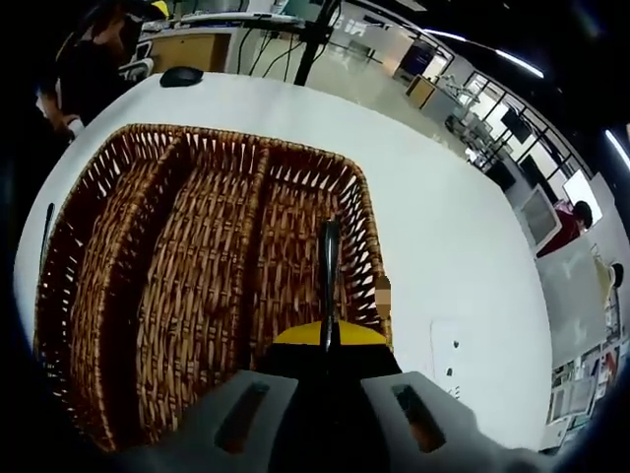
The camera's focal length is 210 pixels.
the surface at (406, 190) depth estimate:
275 millimeters
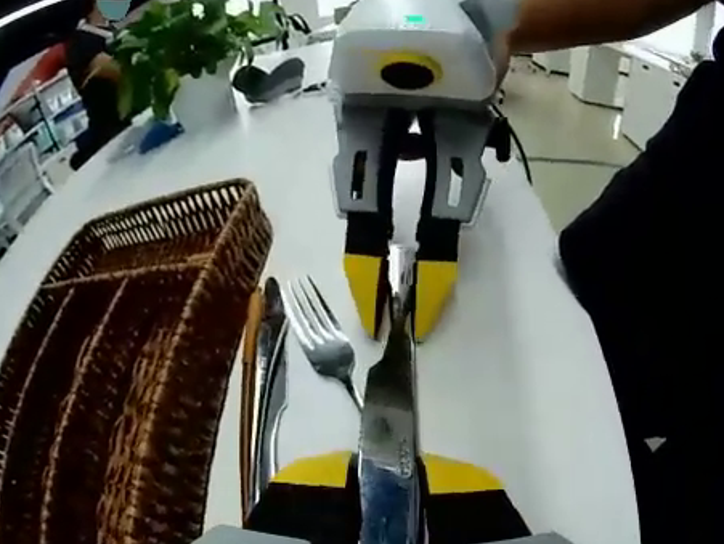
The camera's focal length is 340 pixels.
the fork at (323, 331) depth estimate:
208 millimeters
